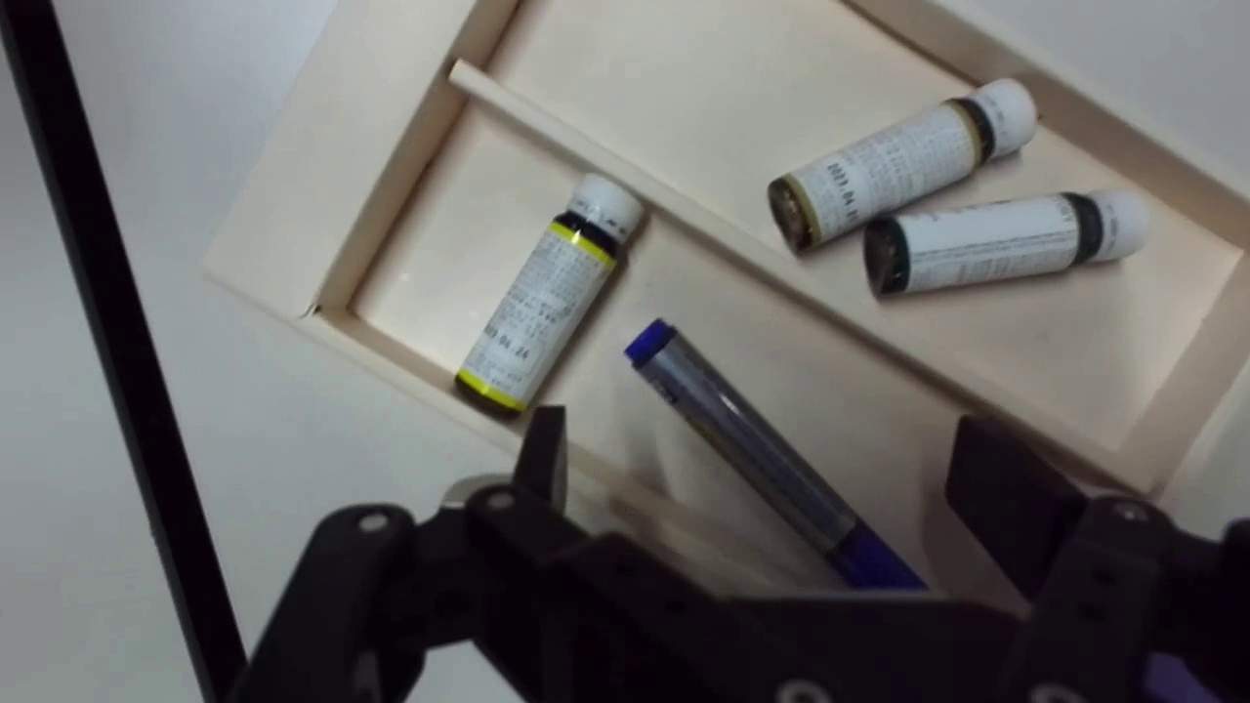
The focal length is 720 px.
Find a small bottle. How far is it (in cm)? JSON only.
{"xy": [546, 297], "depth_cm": 21.1}
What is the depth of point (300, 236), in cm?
20.9
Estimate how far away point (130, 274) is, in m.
0.238
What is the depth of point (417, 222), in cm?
23.2
